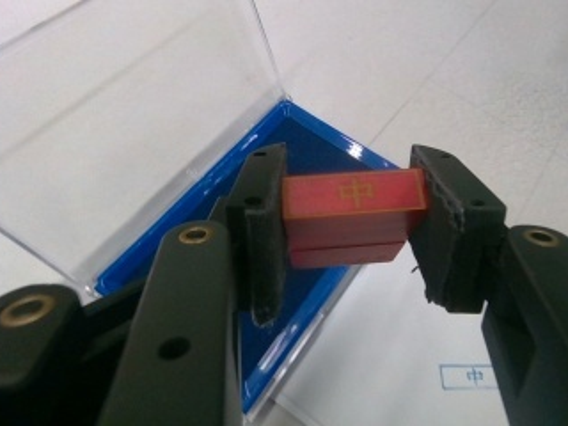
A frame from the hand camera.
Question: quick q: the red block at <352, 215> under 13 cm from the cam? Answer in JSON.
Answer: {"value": true}

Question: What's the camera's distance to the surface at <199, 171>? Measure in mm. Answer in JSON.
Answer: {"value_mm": 210}

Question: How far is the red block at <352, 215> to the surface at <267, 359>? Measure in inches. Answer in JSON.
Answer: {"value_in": 3.3}

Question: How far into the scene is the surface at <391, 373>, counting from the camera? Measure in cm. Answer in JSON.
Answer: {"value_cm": 16.2}

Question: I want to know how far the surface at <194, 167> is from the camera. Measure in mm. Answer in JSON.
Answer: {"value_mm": 211}

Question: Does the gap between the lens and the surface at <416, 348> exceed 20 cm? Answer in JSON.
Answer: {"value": false}

